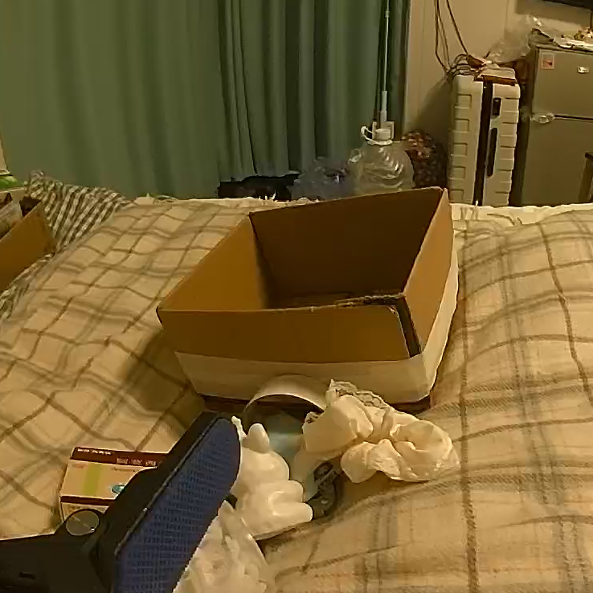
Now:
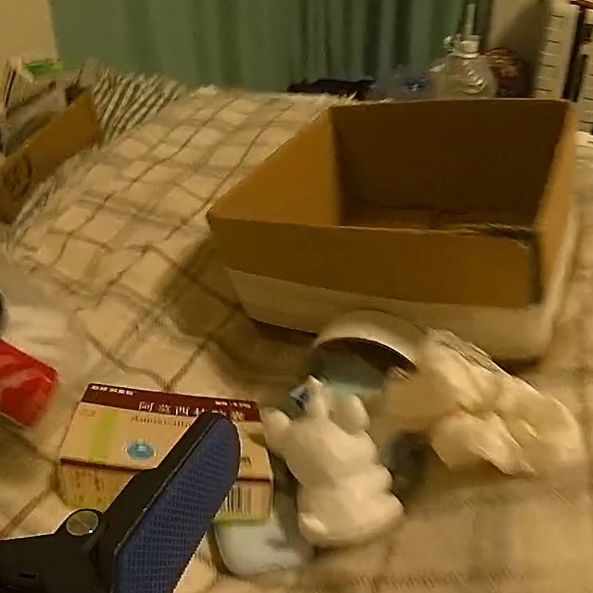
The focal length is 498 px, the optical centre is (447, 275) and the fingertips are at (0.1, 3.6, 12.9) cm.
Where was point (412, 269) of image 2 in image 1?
[317, 338]
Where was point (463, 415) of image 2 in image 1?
[361, 442]
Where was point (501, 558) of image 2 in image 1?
[392, 539]
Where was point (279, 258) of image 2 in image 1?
[216, 339]
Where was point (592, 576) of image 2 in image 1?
[460, 544]
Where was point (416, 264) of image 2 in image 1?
[319, 333]
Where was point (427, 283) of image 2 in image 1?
[329, 347]
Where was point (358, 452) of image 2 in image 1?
[285, 477]
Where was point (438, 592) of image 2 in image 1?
[346, 565]
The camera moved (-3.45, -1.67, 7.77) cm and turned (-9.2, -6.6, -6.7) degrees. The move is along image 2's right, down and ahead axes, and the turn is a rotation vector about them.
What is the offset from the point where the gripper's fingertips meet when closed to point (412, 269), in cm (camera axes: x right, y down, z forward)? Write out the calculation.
Same point in image 1: (317, 338)
Lens distortion: too large to triangulate
Depth ~ 26.4 cm
Right of the camera = (x - centre x) * depth / focal length = (412 - 447) * 26.4 / 498 = -1.9 cm
Down from the camera = (y - centre y) * depth / focal length = (269 - 275) * 26.4 / 498 = -0.3 cm
From the fingertips = (right, down, depth) - fingertips = (-1.9, -0.3, 26.4) - (0.1, 3.6, 12.9) = (-2.0, -3.9, 13.5) cm
If I closed now, would that point be between the fingertips? no
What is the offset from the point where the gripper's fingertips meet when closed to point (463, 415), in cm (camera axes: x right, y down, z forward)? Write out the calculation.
Same point in image 1: (361, 442)
Lens distortion: too large to triangulate
Depth ~ 22.7 cm
Right of the camera = (x - centre x) * depth / focal length = (463 - 447) * 22.7 / 498 = 0.7 cm
Down from the camera = (y - centre y) * depth / focal length = (415 - 275) * 22.7 / 498 = 6.4 cm
From the fingertips = (right, down, depth) - fingertips = (0.7, 6.4, 22.7) - (0.1, 3.6, 12.9) = (0.6, 2.8, 9.8) cm
If I closed now, would that point be between the fingertips? no
